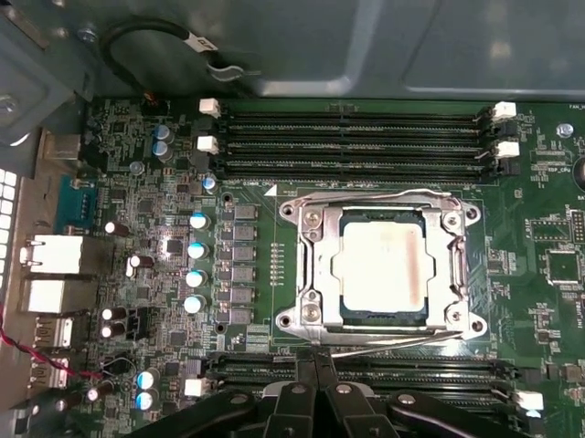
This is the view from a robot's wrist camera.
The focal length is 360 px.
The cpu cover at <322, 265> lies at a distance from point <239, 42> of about 10.9 centimeters.
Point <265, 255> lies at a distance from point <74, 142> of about 10.6 centimeters.
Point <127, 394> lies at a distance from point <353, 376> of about 11.1 centimeters.
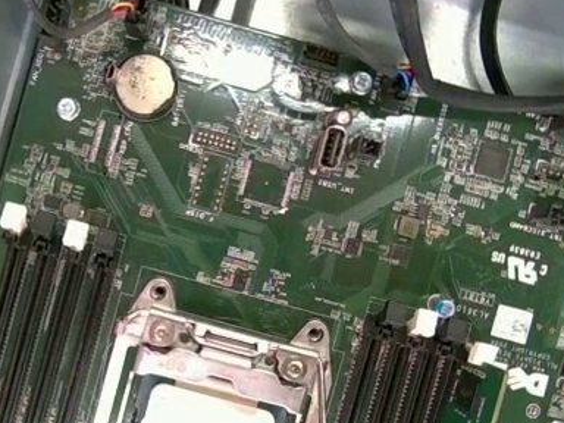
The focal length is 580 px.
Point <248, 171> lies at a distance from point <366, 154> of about 3.9 centimeters.
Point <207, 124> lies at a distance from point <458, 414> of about 12.7 centimeters.
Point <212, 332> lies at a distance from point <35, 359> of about 6.1 centimeters.
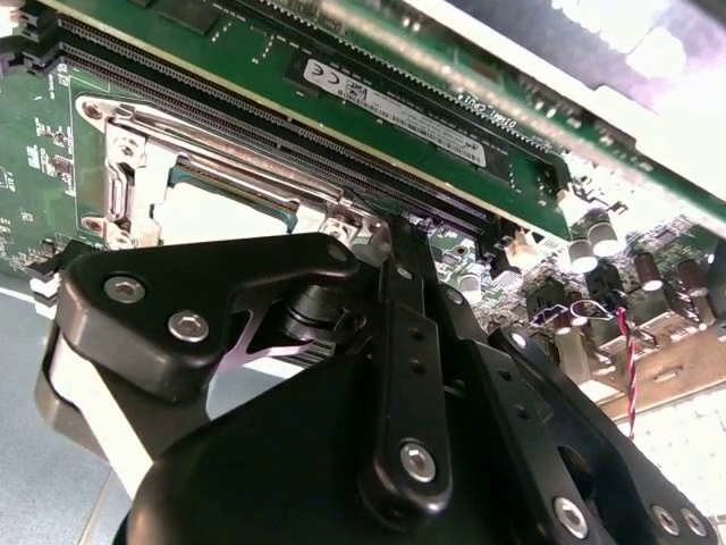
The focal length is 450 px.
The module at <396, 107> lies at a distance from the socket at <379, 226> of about 4.9 centimeters.
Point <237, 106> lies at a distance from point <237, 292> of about 6.3 centimeters.
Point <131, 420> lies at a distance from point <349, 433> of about 3.2 centimeters.
